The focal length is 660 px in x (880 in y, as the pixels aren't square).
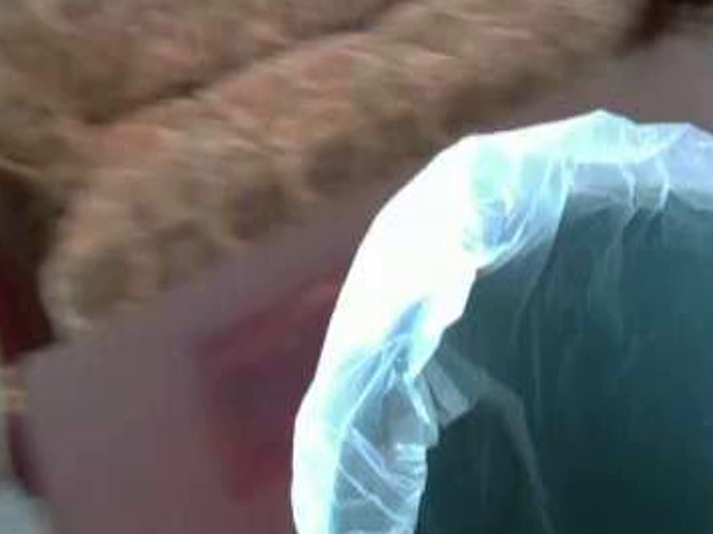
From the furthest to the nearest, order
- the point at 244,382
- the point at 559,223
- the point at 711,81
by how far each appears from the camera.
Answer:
the point at 711,81, the point at 244,382, the point at 559,223

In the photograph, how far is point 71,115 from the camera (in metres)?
1.617

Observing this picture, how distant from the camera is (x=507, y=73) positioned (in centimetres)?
177.1

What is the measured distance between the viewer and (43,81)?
1.710 m

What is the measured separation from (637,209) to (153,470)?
572mm

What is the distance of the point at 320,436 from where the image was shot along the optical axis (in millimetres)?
218

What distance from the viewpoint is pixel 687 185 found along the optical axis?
283mm

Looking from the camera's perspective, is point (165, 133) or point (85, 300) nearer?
point (85, 300)

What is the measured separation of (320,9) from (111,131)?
726 mm

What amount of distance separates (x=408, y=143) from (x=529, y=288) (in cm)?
138.6

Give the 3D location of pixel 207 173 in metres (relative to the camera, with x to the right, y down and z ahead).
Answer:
(-0.337, -0.156, 1.461)

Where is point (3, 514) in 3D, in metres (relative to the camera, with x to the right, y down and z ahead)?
(-0.829, 0.432, 1.425)

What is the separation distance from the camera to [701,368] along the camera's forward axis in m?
0.297

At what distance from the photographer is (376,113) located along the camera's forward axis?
159.9 cm

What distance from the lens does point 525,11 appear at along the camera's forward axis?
1966 mm

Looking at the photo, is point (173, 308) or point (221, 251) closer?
point (173, 308)

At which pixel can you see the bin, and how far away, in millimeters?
[647, 464], 307 millimeters

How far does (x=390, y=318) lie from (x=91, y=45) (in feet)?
5.786
